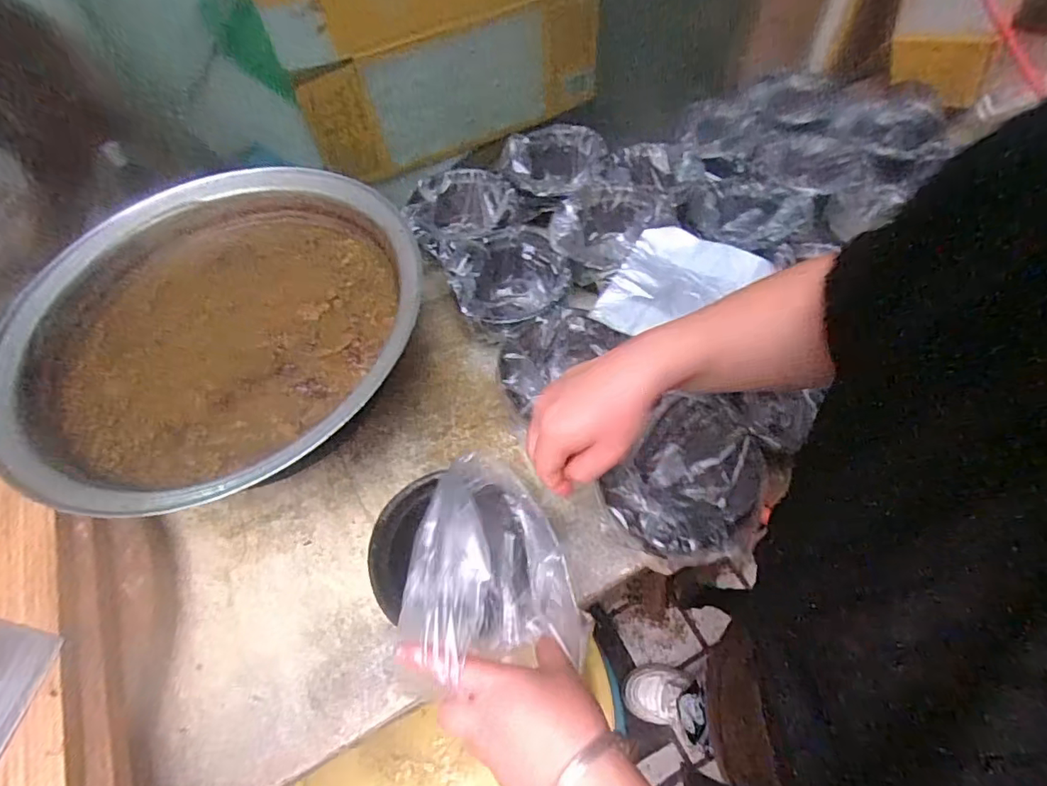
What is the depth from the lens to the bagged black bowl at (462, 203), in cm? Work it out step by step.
Opposite edges: (404, 207), (519, 200)
Actual size across the view ≈ 17.3 cm
Size in the image = √((519 - 404)² + (207 - 200)²) = 115 px
Focal length ≈ 520 px
Distance = focal length · actual size / size in the image = 520 · 17.3 / 115 = 78.2 cm
